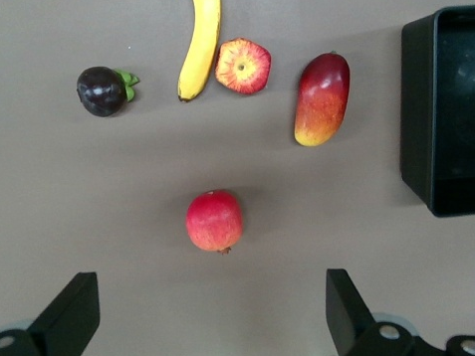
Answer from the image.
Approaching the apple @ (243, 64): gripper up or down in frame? Up
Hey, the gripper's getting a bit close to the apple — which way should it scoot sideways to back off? Left
